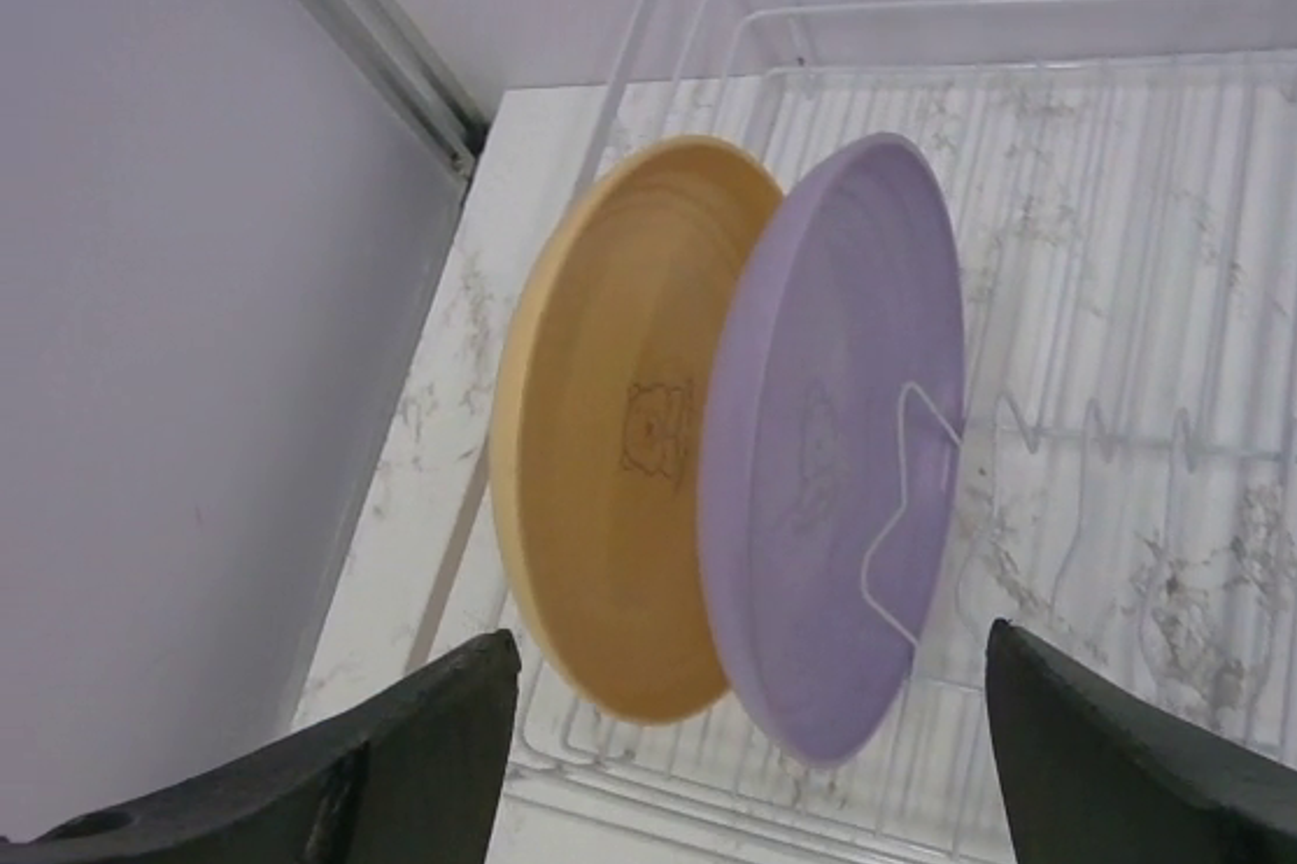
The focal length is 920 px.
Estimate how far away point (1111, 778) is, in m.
0.095
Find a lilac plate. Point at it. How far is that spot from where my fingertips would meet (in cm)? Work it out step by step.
Where the fingertips would meet: pixel (748, 653), depth ≈ 14.9 cm
Lilac plate: pixel (827, 443), depth ≈ 29.3 cm
Ahead = object depth - fingertip depth = 29.3 - 14.9 = 14.4 cm
Right of the fingertips ≈ 2.4 cm
Down from the fingertips ≈ -4.9 cm
Straight-line distance = √(ahead² + right² + down²) = √(14.4² + 2.4² + (-4.9)²) = 15.4 cm
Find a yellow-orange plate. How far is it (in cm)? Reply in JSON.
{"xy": [611, 466], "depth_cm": 30.8}
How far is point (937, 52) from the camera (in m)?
0.462
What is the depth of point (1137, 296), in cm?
40.2
